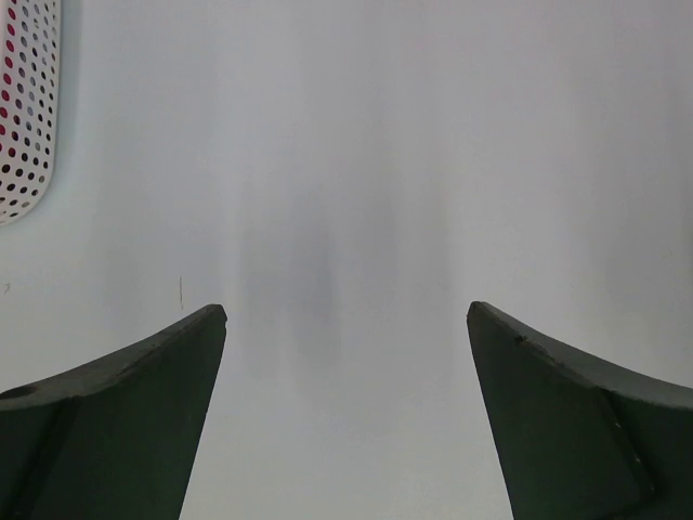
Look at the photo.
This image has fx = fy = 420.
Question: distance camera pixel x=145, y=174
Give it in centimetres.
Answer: 33.5

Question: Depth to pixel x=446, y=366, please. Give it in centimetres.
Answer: 30.1

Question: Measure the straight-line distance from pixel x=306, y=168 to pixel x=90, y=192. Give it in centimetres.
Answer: 17.5

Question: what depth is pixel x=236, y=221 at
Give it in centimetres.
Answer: 32.6

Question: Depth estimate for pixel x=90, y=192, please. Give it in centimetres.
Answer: 33.5

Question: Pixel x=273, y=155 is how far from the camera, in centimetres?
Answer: 33.1

